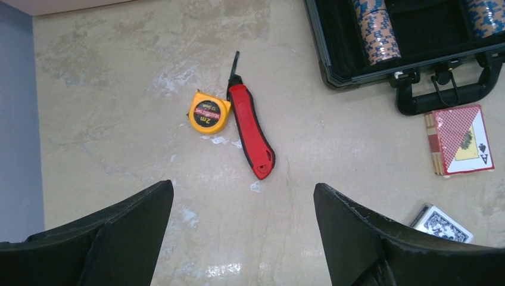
Does the yellow tape measure measure less than 5 in from side to side?
Options: No | Yes
Answer: Yes
How far is the red utility knife from where the picture was taken?
Options: 14.3 in | 48.4 in | 26.3 in | 7.8 in
Answer: 14.3 in
Guess how far the yellow tape measure is from the lens.
Options: 67.9 in | 14.7 in | 31.6 in
Answer: 14.7 in
